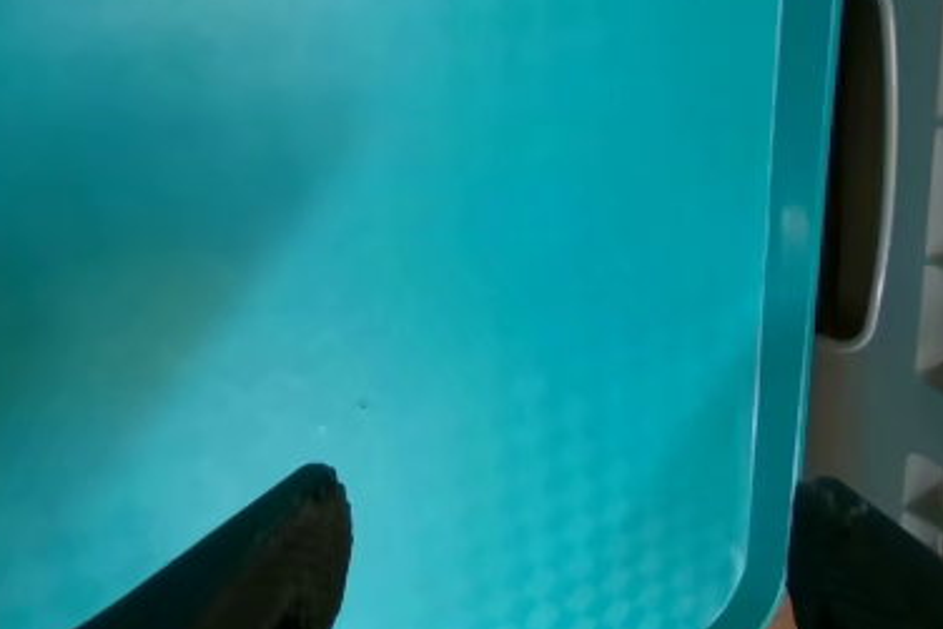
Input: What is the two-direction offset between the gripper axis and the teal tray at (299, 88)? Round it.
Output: Left: 7 cm and up: 1 cm
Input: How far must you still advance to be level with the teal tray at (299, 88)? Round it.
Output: 13 cm
